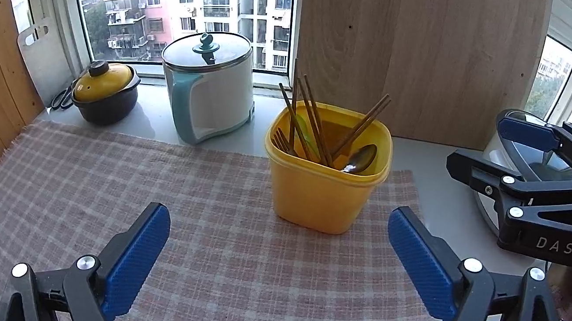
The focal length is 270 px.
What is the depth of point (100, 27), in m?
0.62
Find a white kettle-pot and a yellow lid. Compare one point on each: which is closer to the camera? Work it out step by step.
White kettle-pot: pixel (208, 67), depth ~ 40.8 cm
Yellow lid: pixel (104, 78), depth ~ 48.1 cm
Comparison: 40.8 < 48.1
Closer: white kettle-pot
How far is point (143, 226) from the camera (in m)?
0.08
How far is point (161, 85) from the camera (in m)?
0.64
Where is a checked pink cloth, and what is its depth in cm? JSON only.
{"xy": [245, 287], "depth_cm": 29.3}
